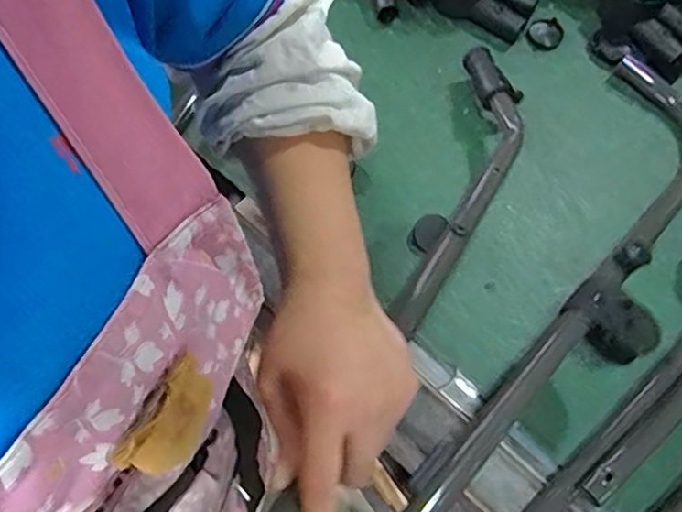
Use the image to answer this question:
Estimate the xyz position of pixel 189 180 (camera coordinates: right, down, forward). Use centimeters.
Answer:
(-5.4, -2.7, 21.6)

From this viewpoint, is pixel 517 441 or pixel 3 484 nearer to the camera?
pixel 3 484

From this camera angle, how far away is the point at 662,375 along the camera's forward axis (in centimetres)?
48.5

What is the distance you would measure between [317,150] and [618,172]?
0.352 metres

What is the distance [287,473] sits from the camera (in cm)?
30.7

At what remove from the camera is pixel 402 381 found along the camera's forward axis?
13.08 inches

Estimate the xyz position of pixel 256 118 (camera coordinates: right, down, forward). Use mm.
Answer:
(-48, -78, 350)

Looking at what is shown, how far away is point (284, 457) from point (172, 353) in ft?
0.365

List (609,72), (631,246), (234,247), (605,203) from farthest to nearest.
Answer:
(609,72), (605,203), (631,246), (234,247)

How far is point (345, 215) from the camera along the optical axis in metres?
0.365

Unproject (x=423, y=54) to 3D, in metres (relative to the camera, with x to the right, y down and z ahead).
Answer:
(0.083, -0.205, 0.640)

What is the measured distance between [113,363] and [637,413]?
0.424 m

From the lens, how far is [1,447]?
17.4cm

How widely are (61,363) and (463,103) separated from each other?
0.510m

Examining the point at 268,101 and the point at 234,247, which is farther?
the point at 268,101

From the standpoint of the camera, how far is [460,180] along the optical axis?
1.879 ft

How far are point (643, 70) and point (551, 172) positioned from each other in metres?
0.144

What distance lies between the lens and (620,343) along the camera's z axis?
42.4cm

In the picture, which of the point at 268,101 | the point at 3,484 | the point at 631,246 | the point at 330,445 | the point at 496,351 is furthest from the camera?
the point at 496,351

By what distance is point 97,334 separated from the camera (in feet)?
0.636

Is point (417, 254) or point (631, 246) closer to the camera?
point (631, 246)

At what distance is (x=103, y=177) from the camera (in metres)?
0.198

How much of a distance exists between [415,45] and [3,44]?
0.518 meters
